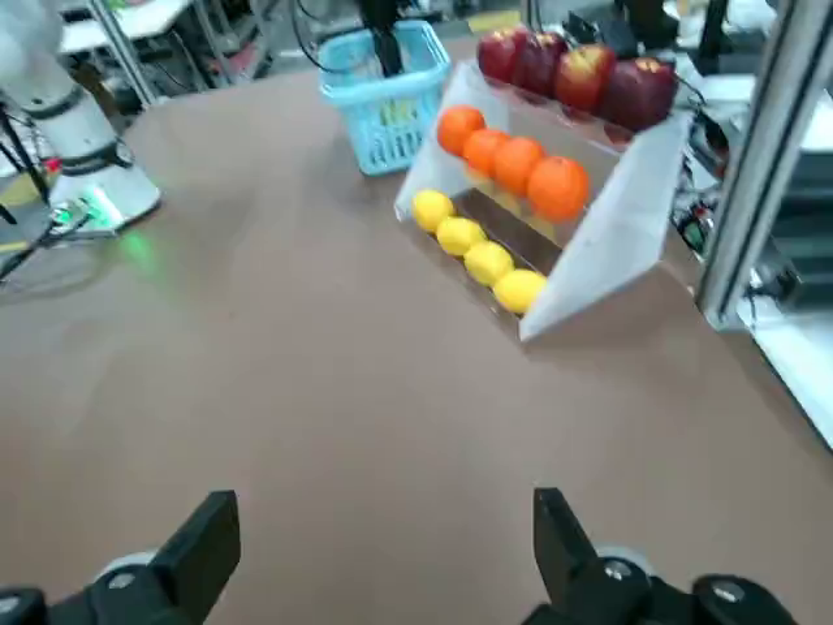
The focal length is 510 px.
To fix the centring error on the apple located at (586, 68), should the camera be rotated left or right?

right

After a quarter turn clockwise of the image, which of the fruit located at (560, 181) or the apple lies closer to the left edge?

the fruit

